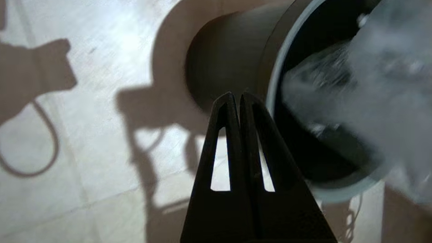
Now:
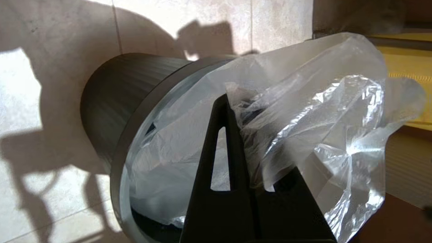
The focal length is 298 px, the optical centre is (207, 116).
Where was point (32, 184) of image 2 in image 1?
[141, 139]
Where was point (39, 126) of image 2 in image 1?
[149, 82]
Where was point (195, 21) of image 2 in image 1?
out of view
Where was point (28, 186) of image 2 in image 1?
[138, 141]
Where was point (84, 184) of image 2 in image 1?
[185, 145]
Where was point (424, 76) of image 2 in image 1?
out of view
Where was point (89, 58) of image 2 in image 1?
[194, 18]
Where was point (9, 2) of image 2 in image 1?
out of view
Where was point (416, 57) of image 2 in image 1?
out of view
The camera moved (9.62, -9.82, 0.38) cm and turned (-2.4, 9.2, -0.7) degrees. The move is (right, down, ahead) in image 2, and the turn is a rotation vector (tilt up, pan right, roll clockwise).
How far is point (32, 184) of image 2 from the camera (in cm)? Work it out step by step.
Same point in image 1: (141, 139)
Lens distortion: small
Corrected for the turn = (141, 139) rotated by (2.4, -9.2, 0.7) degrees = (88, 126)
Shift in y = 126 - 184 = -58 px
Pixels from centre = 126 - 116 = 10 px
Depth = (focal length * move down - pixels from centre * move ahead) / shift = (298 * (-9.82) - 10 * 0.38) / (-58) = (-2926.36 - 3.8) / (-58) = -2930.16 / (-58) = 50.5 cm
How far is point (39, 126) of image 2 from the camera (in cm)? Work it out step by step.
Same point in image 1: (149, 82)
Lens distortion: small
Corrected for the turn = (149, 82) rotated by (2.4, -9.2, 0.7) degrees = (97, 66)
Shift in y = 66 - 126 = -60 px
Pixels from centre = 66 - 116 = -50 px
Depth = (focal length * move down - pixels from centre * move ahead) / shift = (298 * (-9.82) - (-50) * 0.38) / (-60) = (-2926.36 - (-19)) / (-60) = -2907.36 / (-60) = 48.5 cm
